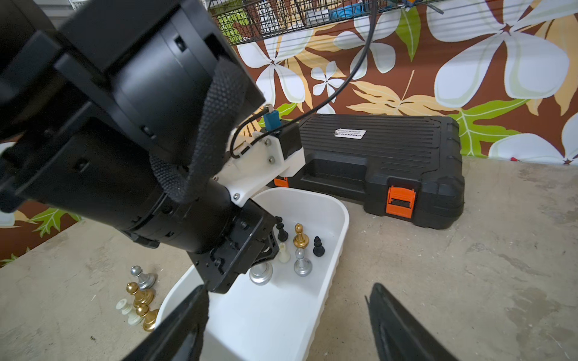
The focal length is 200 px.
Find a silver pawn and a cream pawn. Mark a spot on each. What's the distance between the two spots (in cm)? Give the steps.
Silver pawn: at (142, 278), depth ≈ 31.2 cm
Cream pawn: at (126, 309), depth ≈ 26.6 cm
Offset across the image ≈ 2.1 cm
Depth offset = 31.2 - 26.6 = 4.6 cm
Straight-line distance = √(offset across the image² + depth offset²) = √(2.1² + 4.6²) = 5.1 cm
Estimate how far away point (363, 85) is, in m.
0.518
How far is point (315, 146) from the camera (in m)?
0.432
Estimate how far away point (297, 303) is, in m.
0.260
